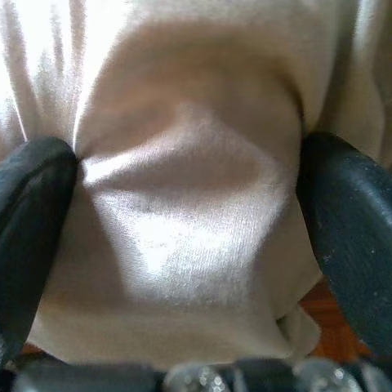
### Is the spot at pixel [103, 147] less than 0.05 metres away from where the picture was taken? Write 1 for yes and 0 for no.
0

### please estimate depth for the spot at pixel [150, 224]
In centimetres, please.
The camera is 8.4 centimetres from the spot at pixel [150, 224].

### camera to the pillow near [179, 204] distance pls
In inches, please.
It's about 3.2 inches away.

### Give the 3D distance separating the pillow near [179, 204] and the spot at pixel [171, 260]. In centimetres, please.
Best guess: 1.4 centimetres.

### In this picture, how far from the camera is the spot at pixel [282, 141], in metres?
Estimated at 0.080 metres.

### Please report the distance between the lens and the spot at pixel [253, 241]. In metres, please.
Its depth is about 0.079 metres.

